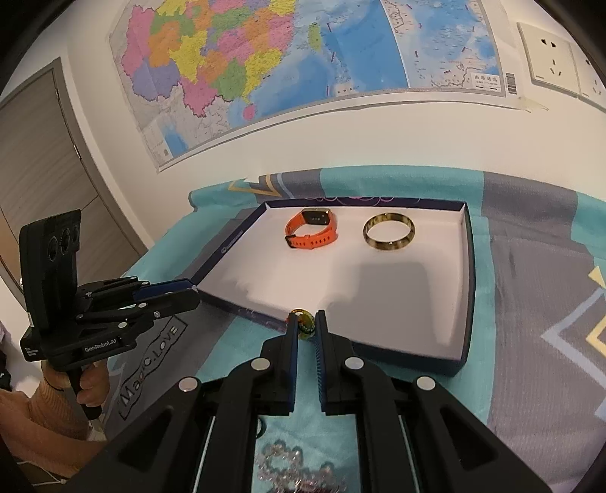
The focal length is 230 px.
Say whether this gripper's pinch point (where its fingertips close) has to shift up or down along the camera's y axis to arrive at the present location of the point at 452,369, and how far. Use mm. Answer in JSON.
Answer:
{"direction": "down", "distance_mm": 35}

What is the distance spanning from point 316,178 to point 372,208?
13.0cm

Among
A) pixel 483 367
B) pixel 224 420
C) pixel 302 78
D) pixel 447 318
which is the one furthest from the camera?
pixel 302 78

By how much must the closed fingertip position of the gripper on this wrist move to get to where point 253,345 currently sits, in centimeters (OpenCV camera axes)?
(-5.1, 4.3, 8.1)

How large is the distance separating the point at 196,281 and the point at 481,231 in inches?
13.97

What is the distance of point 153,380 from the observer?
204 millimetres

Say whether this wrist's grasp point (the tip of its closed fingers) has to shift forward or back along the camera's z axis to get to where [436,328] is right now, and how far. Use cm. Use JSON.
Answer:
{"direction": "forward", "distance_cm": 3.3}

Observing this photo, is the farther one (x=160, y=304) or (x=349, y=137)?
(x=349, y=137)

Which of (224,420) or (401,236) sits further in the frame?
(401,236)

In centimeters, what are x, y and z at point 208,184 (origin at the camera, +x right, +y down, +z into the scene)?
(-25.9, -20.9, 55.8)

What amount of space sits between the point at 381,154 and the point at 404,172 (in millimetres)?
44

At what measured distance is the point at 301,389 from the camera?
16.4 centimetres

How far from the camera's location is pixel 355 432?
0.126 meters

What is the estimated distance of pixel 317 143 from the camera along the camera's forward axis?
0.344m

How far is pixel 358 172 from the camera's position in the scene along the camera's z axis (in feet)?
1.082

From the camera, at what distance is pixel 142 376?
210mm

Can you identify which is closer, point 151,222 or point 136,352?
point 136,352

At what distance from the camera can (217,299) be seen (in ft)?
0.773

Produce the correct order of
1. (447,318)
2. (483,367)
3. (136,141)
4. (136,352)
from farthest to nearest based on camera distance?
(136,141)
(136,352)
(447,318)
(483,367)

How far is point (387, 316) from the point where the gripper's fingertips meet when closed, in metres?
0.091

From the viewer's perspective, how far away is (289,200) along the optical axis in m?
0.344

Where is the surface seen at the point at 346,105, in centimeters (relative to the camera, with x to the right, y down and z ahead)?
(6.0, -22.5, 27.5)

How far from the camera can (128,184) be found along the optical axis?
899 millimetres

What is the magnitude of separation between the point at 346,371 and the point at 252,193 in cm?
45.7

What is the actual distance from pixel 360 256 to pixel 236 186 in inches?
13.91

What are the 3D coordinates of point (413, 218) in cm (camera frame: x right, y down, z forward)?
(13.1, -5.3, 25.6)

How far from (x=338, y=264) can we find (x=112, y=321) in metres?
0.221
